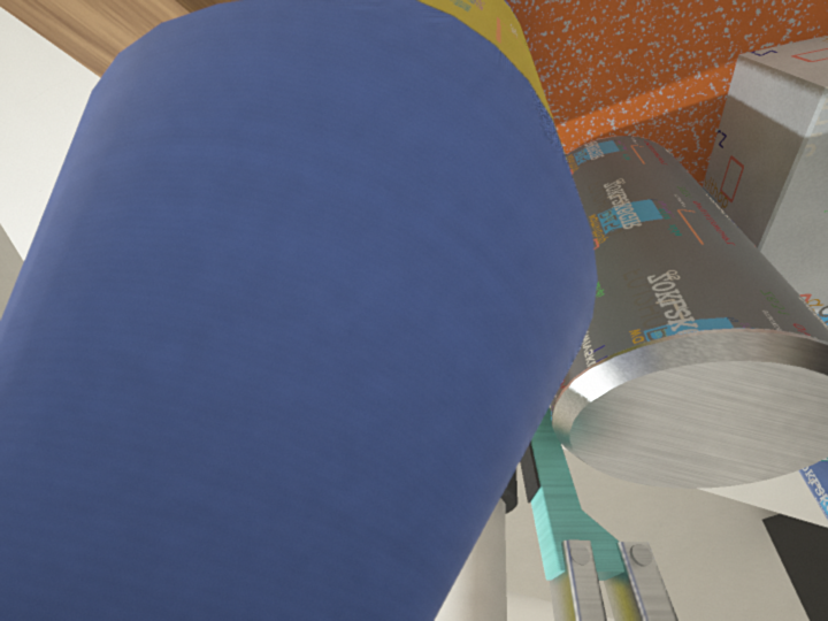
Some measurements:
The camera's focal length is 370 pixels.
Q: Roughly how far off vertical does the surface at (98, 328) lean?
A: Approx. 27 deg
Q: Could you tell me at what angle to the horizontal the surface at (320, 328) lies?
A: Approx. 63 deg
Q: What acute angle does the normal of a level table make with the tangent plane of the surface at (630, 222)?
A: Approx. 0 deg
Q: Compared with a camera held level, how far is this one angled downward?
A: Approx. 46 deg
